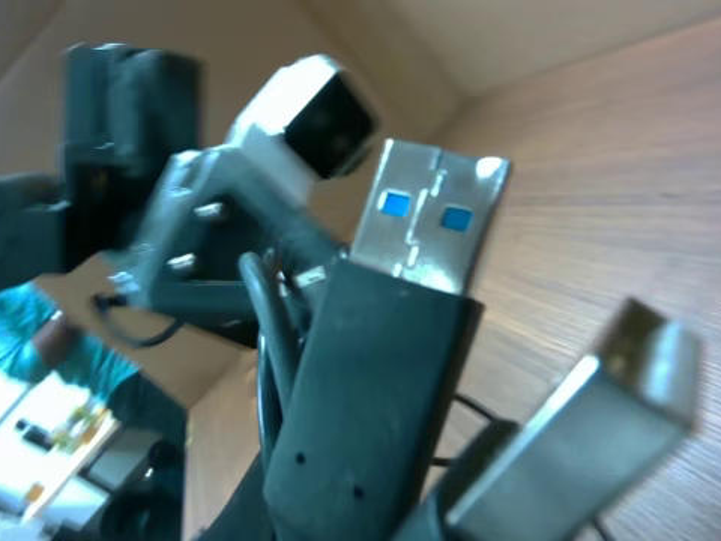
Estimate how far from the lens pixel <68, 442> is. Reply in plain English.

Close to 1.987 m.

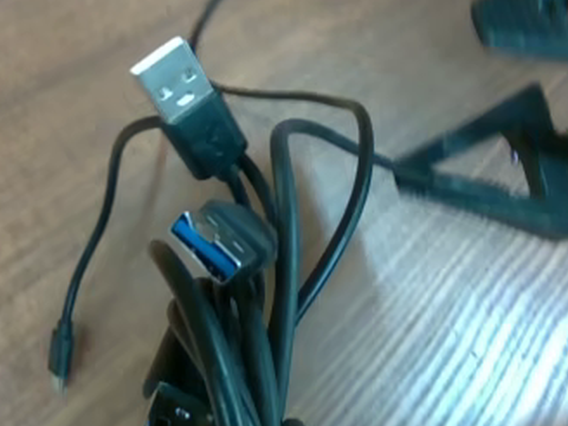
Estimate how far from the lens pixel <518, 262> is. Reply in plain English.

Close to 0.342 m.

